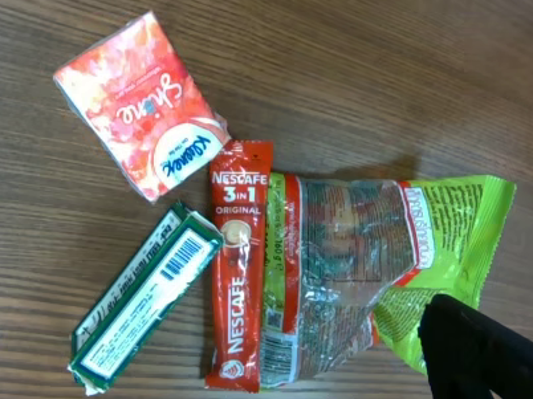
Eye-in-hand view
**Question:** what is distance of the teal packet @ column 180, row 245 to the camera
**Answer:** 21.0 cm or so.

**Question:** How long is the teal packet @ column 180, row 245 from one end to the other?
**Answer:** Approximately 9.9 cm.

